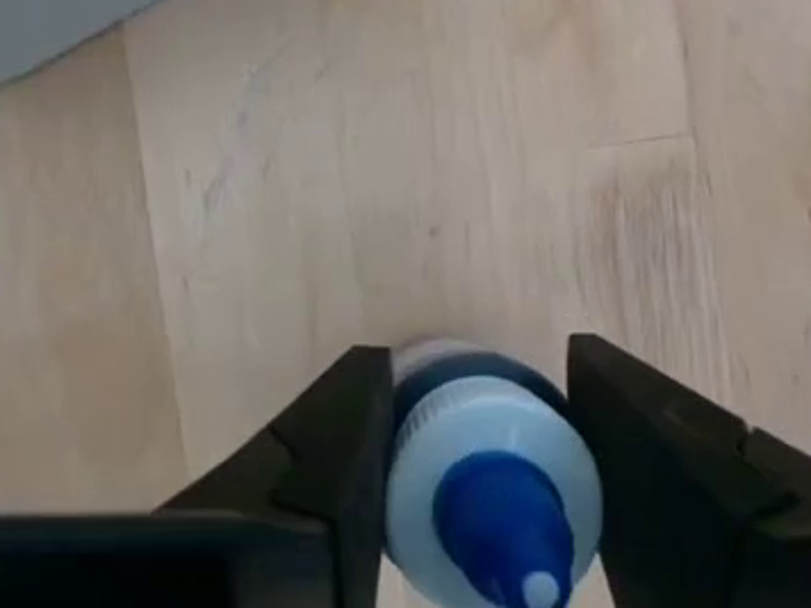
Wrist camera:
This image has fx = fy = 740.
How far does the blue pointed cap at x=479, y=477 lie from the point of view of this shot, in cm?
8 cm
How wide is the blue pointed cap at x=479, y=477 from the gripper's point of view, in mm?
17 mm
